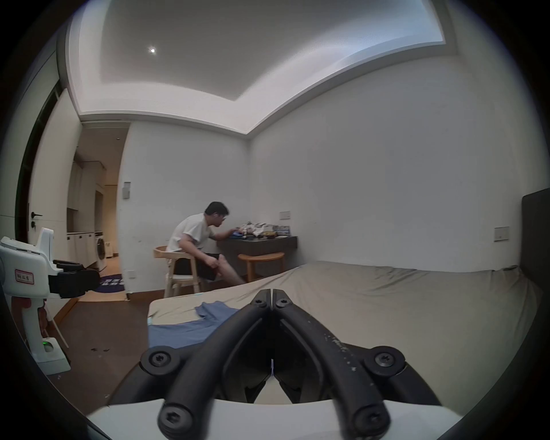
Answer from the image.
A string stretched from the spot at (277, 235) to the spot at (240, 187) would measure 1.06 m.
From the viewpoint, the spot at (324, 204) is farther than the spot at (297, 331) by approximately 1.49 m.
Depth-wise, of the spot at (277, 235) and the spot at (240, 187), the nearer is the spot at (277, 235).
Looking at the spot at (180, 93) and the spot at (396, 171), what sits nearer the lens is the spot at (396, 171).
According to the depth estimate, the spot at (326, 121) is 1.48 m from the camera.
